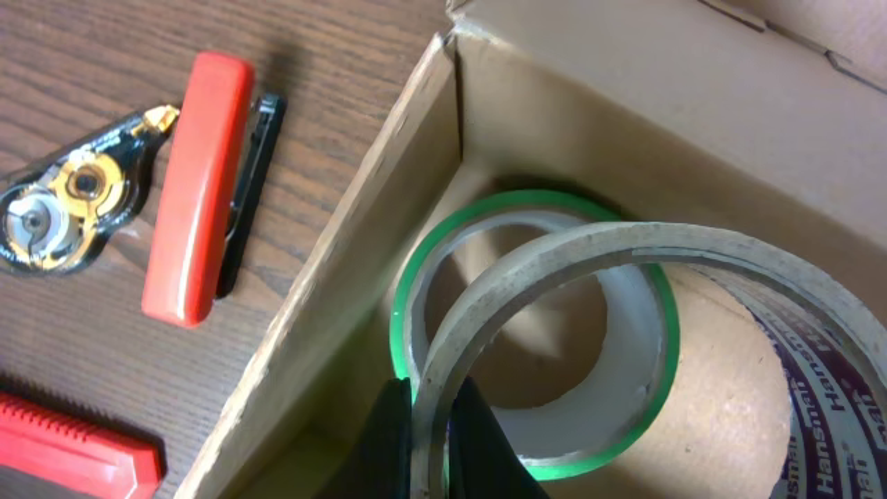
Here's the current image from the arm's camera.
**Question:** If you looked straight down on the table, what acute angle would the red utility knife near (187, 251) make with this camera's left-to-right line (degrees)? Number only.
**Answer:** 75

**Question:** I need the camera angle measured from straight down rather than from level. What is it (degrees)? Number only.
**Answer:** 4

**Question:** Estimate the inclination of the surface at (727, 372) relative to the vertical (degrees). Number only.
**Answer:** 89

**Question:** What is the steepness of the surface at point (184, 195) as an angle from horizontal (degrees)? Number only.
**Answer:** 8

